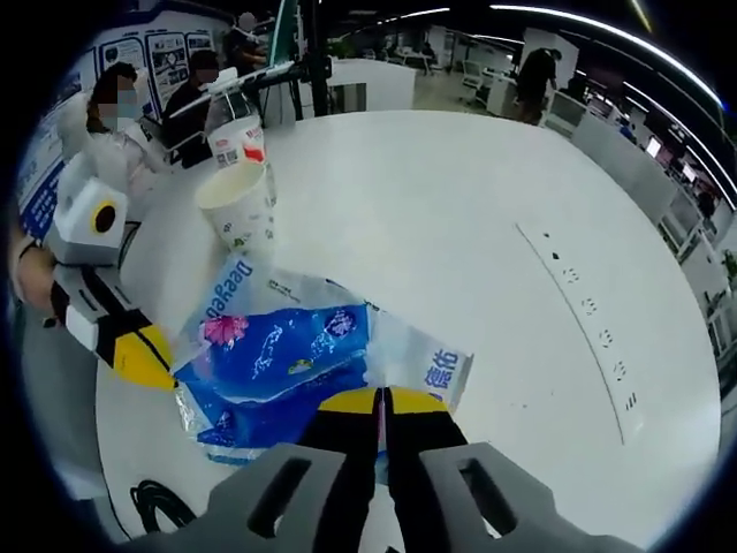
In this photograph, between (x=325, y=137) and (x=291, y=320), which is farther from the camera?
(x=325, y=137)

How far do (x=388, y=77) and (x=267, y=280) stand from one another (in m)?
1.974

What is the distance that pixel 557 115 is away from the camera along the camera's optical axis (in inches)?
61.70

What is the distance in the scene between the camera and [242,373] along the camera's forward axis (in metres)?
0.136

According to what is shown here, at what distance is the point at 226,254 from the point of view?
224 millimetres

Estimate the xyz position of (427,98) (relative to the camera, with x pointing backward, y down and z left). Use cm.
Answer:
(-311.7, -297.9, -77.6)

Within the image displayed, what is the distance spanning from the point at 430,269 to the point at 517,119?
3.563m

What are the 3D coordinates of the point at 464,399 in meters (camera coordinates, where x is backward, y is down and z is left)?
(-0.152, 0.085, -0.060)

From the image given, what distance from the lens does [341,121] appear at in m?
0.447

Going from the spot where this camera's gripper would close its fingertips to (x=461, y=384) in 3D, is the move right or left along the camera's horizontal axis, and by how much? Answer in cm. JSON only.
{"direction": "right", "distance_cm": 4.0}

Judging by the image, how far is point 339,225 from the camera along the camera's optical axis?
0.247 m

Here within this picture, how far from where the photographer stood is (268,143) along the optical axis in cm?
39.1

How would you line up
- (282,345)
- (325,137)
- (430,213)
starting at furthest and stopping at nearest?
(325,137)
(430,213)
(282,345)

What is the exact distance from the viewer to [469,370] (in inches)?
5.71

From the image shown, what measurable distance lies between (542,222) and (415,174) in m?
0.188

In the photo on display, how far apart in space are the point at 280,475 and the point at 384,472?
0.330ft

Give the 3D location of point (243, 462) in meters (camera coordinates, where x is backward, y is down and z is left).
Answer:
(-0.104, 0.117, 0.087)

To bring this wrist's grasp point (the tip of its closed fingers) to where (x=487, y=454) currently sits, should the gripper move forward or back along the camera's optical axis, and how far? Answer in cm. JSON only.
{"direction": "back", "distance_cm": 7.7}

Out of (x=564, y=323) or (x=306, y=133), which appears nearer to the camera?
(x=564, y=323)

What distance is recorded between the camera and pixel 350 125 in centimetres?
42.9

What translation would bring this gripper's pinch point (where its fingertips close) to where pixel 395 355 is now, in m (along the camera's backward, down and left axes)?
(-0.032, -0.004, 0.001)

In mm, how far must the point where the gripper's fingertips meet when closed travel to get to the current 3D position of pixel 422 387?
24

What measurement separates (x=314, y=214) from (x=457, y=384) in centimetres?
21.9

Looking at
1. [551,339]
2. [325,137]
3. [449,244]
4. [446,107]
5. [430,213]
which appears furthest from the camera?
[446,107]

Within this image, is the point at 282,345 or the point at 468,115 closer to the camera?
the point at 282,345

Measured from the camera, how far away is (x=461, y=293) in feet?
0.666

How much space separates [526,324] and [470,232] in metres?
0.115
